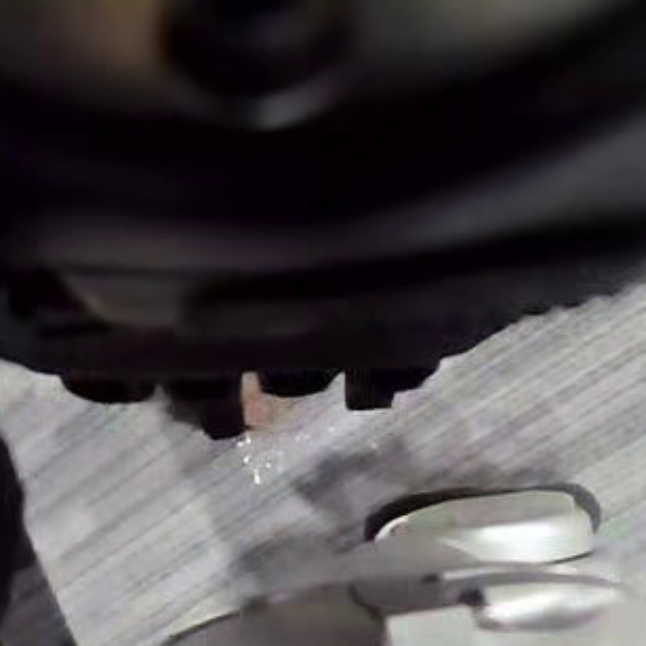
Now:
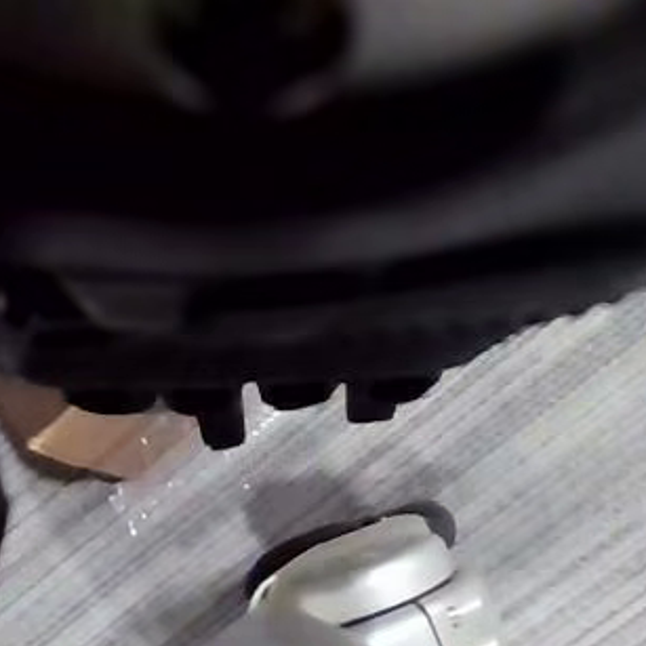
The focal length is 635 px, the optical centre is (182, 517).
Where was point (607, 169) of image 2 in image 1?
on the gripper
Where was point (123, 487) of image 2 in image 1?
[253, 436]
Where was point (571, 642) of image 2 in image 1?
out of view
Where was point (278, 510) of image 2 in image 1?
[409, 473]
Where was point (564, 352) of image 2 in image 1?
out of view
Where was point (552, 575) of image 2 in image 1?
out of view
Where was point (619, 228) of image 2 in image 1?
on the gripper
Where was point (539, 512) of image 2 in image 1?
out of view
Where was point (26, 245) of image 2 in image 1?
on the gripper
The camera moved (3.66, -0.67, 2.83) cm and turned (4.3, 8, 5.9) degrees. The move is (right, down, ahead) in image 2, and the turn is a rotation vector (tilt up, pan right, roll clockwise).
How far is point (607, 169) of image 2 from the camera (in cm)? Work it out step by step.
Match in image 1: it moves with the camera, so can't triangulate
Depth by eye ~ 4.7 cm
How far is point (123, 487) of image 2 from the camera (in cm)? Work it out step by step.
Match in image 1: (253, 436)
Lens distortion: small
Without the rotation = (253, 436) rotated by (-4.3, -8, -5.9) degrees = (158, 482)
Shift in x = 158 - 123 = 35 px
Pixels from centre = 158 - 182 = -24 px
Depth = (focal length * move right - pixels from centre * move ahead) / shift = (635 * 3.66 - (-24) * 2.83) / 35 = (2324.1 - (-67.92)) / 35 = 2392.02 / 35 = 68.3 cm
